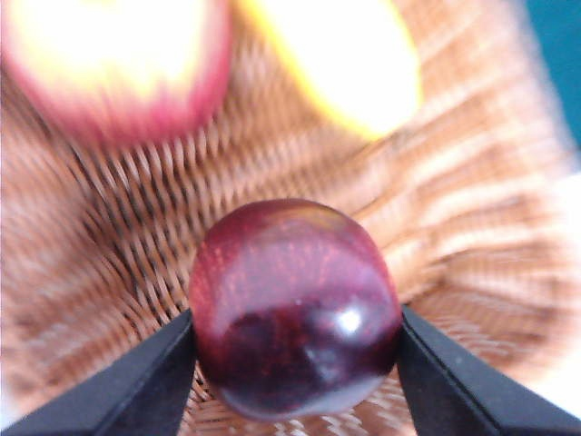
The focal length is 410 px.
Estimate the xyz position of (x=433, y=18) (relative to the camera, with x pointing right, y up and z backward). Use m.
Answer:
(0.050, 0.074, -0.153)

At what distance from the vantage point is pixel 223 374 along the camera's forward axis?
0.344 ft

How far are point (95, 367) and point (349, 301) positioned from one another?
0.346 feet

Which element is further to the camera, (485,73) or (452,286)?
(452,286)

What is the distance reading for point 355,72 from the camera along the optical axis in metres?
0.15

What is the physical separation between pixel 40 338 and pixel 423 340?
121 millimetres

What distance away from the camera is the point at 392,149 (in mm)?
190

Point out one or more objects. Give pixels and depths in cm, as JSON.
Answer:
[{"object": "plum", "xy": [295, 308], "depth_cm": 10.1}]

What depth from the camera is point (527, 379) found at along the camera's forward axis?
0.15 metres

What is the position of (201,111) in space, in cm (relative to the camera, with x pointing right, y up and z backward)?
(-3.3, 3.7, -14.4)

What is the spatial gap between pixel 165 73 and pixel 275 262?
0.07 meters

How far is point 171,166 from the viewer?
18.6 cm

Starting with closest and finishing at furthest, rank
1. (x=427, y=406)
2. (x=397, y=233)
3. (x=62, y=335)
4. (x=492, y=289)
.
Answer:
(x=427, y=406)
(x=62, y=335)
(x=492, y=289)
(x=397, y=233)

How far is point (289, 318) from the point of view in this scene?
100 mm

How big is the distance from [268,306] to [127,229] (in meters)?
0.11

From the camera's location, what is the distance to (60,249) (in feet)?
0.52

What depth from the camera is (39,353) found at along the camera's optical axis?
13.4 centimetres

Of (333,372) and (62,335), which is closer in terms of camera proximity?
(333,372)
